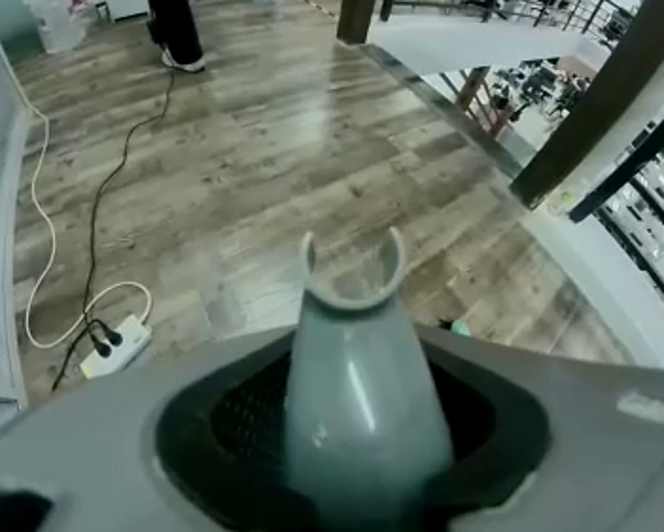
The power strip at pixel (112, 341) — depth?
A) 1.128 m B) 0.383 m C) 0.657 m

C) 0.657 m

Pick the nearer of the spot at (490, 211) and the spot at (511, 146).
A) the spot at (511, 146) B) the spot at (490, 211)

B) the spot at (490, 211)

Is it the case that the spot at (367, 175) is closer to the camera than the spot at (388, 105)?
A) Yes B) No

A) Yes

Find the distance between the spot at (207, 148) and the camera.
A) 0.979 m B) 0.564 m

A) 0.979 m

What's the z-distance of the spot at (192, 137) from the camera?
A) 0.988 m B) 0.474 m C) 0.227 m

A) 0.988 m

